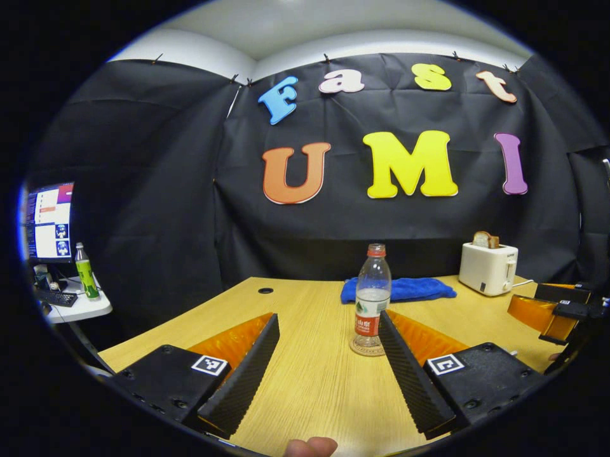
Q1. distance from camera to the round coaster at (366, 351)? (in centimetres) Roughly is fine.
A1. Estimated at 27 centimetres.

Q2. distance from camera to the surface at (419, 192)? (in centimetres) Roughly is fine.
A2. Estimated at 65 centimetres.

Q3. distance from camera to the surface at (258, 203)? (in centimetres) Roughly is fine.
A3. Estimated at 80 centimetres.

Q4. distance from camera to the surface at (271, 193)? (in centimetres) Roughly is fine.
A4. Estimated at 79 centimetres.

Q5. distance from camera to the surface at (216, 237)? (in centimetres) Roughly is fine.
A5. Estimated at 84 centimetres.

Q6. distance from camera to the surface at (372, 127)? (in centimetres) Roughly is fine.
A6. Estimated at 69 centimetres.

